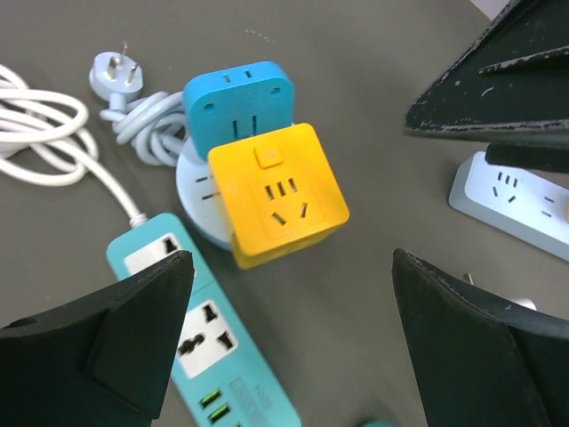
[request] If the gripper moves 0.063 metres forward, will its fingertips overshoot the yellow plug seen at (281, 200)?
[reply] Yes
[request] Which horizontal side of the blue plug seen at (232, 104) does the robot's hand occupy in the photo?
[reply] right
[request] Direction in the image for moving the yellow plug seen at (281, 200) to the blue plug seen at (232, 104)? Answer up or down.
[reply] up
